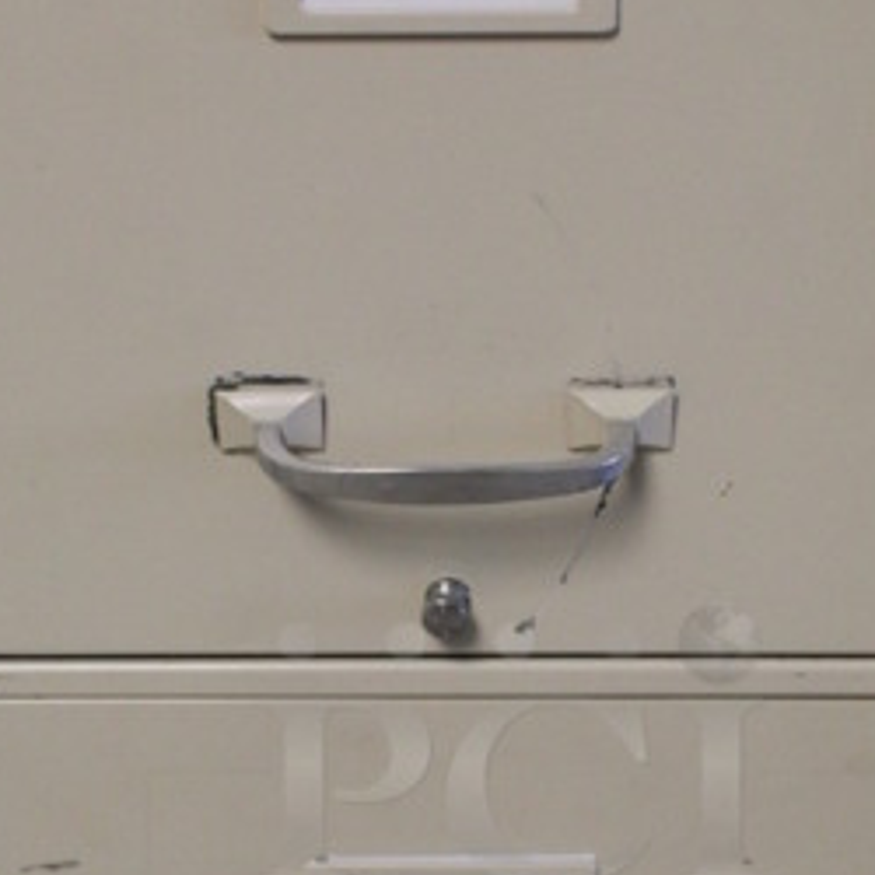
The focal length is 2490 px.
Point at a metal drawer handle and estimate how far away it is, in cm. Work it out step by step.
Location: (442, 484)
Opposite edges: (218, 446), (666, 449)
Size in the image = sqrt((666 - 218)**2 + (449 - 446)**2) = 448 px
Actual size ~ 11.9 cm
Depth = focal length * actual size / size in the image = 2490 * 11.9 / 448 = 66.1 cm
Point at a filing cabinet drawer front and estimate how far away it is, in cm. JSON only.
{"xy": [442, 180], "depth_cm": 64.1}
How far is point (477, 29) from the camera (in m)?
0.623
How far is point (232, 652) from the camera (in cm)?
70.2
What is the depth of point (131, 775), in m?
0.718
